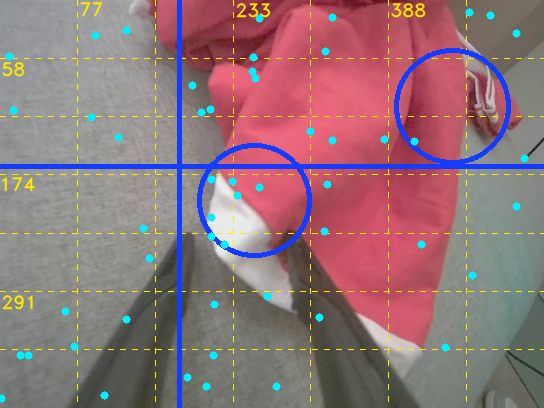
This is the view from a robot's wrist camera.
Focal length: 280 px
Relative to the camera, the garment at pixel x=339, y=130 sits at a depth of 9.8 cm.
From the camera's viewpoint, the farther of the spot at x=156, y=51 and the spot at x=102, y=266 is the spot at x=156, y=51.
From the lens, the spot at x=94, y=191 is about 9.5 cm away.
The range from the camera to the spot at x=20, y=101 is 9.6 cm.
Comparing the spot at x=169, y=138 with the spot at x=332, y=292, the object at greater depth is the spot at x=169, y=138.
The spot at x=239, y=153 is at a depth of 9.1 cm.
